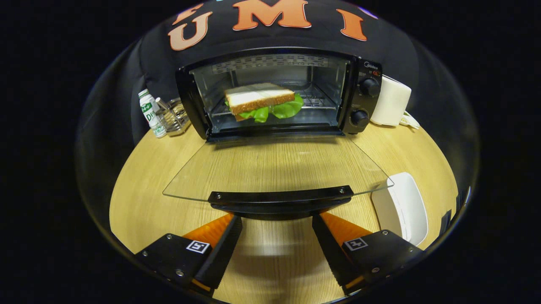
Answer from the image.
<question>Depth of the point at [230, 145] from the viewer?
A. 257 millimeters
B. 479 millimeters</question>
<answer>A. 257 millimeters</answer>
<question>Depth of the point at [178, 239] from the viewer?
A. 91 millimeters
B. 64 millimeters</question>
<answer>B. 64 millimeters</answer>
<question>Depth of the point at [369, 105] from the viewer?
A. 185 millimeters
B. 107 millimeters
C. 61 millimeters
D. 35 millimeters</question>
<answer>A. 185 millimeters</answer>
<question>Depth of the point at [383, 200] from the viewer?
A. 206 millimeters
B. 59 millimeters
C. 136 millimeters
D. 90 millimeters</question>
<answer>C. 136 millimeters</answer>
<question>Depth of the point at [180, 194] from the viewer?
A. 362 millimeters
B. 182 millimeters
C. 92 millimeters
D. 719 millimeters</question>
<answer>B. 182 millimeters</answer>
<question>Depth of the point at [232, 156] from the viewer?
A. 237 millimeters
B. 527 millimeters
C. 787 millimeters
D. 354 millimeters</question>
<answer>A. 237 millimeters</answer>
